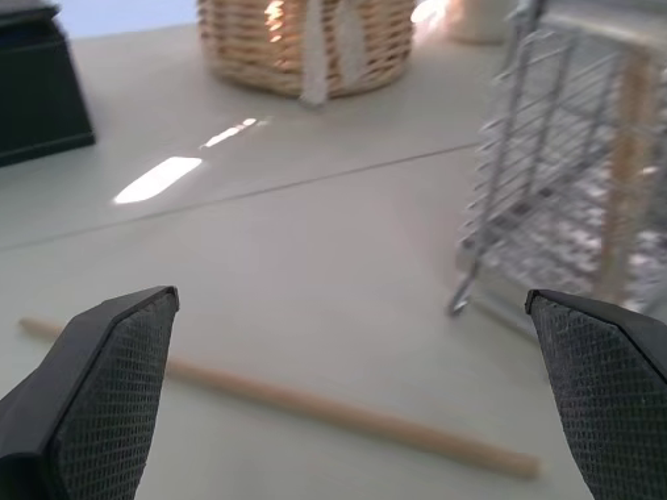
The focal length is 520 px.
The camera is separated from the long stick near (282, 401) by 20.4 cm.
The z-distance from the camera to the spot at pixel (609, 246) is 20.3 cm.
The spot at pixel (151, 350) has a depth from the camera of 8.6 cm.
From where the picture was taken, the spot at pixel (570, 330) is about 9.1 cm away.
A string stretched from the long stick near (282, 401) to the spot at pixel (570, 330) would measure 13.7 cm.
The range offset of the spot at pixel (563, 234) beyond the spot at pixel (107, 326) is 20.3 cm.
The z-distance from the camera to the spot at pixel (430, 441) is 19.0 cm.
